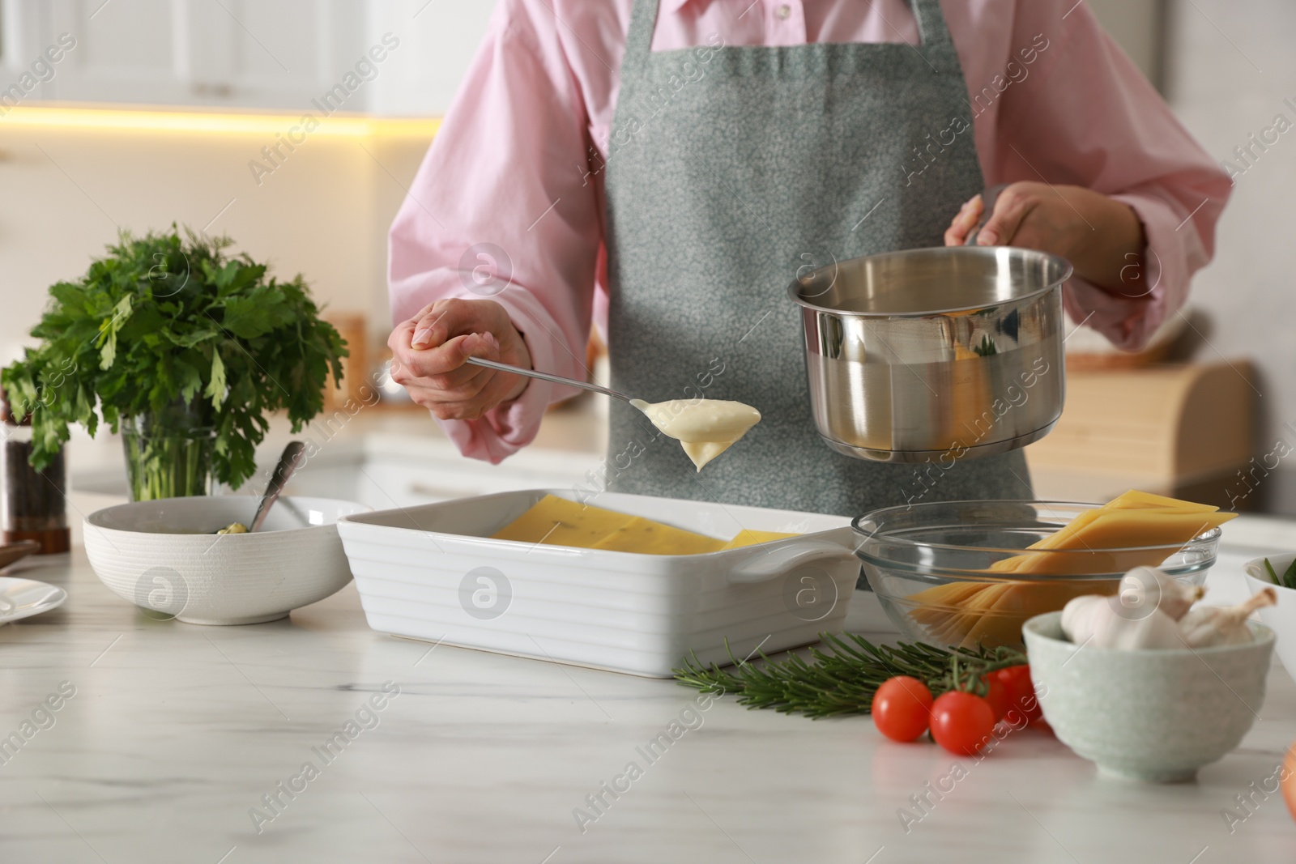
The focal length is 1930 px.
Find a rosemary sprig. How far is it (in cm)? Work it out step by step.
Location: (844, 675)
Endpoints: (680, 683), (1025, 660)
Size in the image = √((1025 − 680)² + (683 − 660)²) = 346 px
Real size ≈ 19.2 cm
Distance from the camera = focal length × real size ÷ size in the image = 1930 × 19.2 ÷ 346 = 107.1 cm
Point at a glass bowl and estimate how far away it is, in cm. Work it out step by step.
Location: (982, 561)
Endpoints: (865, 572), (1215, 559)
Size in the image = √((1215 − 865)² + (572 − 559)²) = 350 px
Real size ≈ 19.8 cm
Distance from the camera = focal length × real size ÷ size in the image = 1930 × 19.8 ÷ 350 = 109.2 cm
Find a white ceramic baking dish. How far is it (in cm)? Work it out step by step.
Location: (599, 583)
Endpoints: (354, 572), (852, 591)
Size in the image = √((852 − 354)² + (591 − 572)²) = 498 px
Real size ≈ 29.4 cm
Distance from the camera = focal length × real size ÷ size in the image = 1930 × 29.4 ÷ 498 = 113.9 cm
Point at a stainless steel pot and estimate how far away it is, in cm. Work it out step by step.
Location: (936, 350)
Endpoints: (807, 363), (1060, 339)
Size in the image = √((1060 − 807)² + (363 − 339)²) = 254 px
Real size ≈ 15.7 cm
Distance from the camera = focal length × real size ÷ size in the image = 1930 × 15.7 ÷ 254 = 119.3 cm
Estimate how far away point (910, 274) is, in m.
1.298
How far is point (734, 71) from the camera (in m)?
1.427
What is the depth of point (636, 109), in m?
1.454
